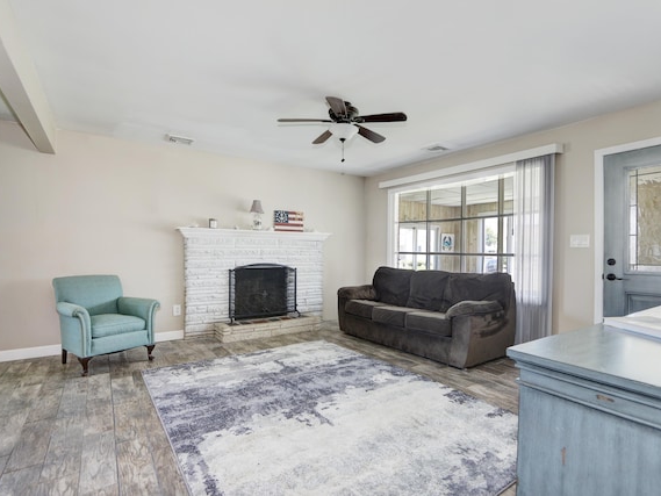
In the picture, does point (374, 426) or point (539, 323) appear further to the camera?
point (539, 323)

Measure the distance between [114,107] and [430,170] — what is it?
395 cm

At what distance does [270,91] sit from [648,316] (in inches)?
114

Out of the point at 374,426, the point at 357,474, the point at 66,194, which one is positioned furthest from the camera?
the point at 66,194

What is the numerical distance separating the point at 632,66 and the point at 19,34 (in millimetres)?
4150

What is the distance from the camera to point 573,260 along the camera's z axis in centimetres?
371

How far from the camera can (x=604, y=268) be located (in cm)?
347

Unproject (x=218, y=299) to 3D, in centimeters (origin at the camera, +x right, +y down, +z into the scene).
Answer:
(-152, 70, 502)

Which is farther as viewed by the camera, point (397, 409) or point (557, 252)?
point (557, 252)

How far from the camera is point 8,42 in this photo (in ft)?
6.86

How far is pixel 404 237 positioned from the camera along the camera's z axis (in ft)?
19.9

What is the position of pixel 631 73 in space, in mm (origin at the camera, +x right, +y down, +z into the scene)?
(2257, -1307, 2692)

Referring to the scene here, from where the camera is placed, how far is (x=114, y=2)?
205 centimetres

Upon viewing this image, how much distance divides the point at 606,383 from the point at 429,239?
16.3 feet

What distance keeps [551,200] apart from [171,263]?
4.57m

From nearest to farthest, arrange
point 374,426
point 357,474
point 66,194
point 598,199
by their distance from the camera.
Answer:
point 357,474, point 374,426, point 598,199, point 66,194

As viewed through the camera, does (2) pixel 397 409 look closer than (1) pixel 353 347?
Yes

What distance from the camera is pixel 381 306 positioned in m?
4.61

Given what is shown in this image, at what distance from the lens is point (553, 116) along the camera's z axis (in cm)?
355

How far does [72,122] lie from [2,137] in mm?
696

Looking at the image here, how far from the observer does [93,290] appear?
12.9ft

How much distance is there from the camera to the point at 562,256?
380 cm

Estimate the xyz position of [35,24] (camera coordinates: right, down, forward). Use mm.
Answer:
(-1804, -1364, 2261)
